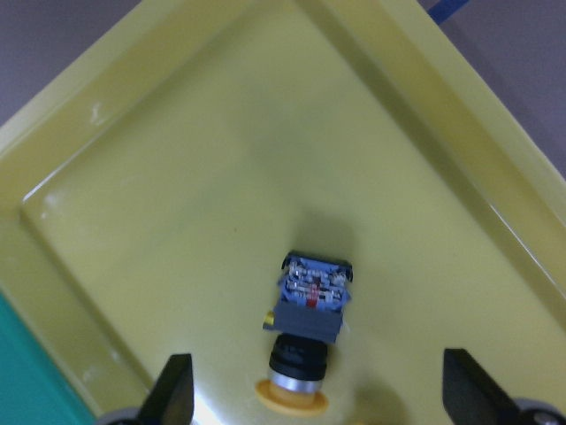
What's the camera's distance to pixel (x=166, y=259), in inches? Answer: 9.2 inches.
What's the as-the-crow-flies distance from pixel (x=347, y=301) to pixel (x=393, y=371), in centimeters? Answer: Looks like 5.6 centimeters.
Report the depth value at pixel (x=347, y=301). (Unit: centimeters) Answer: Somewhere near 20.3 centimeters.
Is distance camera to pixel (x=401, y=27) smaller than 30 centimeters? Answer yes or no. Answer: yes
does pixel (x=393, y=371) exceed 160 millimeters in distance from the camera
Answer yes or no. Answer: yes
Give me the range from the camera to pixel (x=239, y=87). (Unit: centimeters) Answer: Depth: 22.4 centimeters.
